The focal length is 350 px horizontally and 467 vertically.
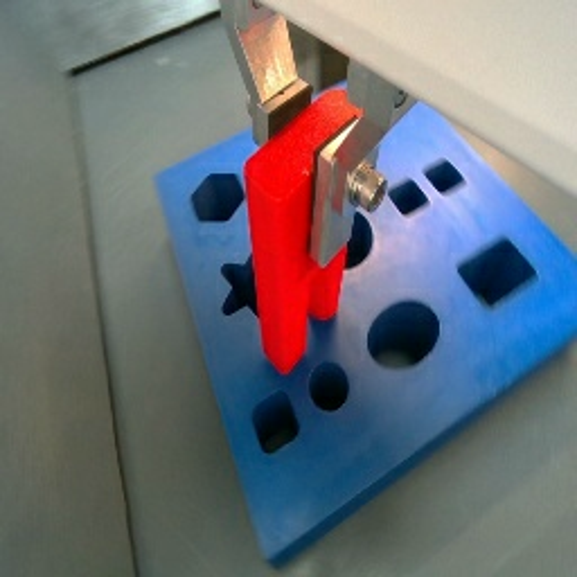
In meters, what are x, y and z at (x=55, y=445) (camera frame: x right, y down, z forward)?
(-0.135, 0.069, 0.208)

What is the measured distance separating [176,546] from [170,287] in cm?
14.9

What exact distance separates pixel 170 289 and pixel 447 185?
0.759 ft

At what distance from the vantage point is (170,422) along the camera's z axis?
24.7 centimetres

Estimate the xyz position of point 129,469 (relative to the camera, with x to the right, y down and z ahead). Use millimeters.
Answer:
(-102, 90, 235)

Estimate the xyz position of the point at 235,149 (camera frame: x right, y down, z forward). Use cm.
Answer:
(-3.8, -8.7, 28.9)

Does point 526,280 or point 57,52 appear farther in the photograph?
point 57,52

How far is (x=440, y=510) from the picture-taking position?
0.209 meters

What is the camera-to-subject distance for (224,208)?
30.1 cm

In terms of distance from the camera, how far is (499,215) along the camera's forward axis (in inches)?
9.41

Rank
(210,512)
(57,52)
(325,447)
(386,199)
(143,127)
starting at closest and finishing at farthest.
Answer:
(325,447)
(210,512)
(386,199)
(143,127)
(57,52)

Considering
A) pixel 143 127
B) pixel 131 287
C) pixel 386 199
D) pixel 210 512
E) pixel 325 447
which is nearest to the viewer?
pixel 325 447

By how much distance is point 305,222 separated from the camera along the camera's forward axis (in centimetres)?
13.4

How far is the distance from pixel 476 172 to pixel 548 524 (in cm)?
17.5

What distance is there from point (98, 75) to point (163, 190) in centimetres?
27.5

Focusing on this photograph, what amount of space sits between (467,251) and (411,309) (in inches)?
1.94

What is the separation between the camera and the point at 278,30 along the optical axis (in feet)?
0.396

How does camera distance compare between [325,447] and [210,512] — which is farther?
[210,512]

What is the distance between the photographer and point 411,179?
0.260 meters

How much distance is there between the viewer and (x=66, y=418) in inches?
8.69

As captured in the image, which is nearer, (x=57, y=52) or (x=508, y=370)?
(x=508, y=370)

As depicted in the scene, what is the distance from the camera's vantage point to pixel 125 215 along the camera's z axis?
338 millimetres

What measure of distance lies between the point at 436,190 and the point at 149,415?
0.238 m
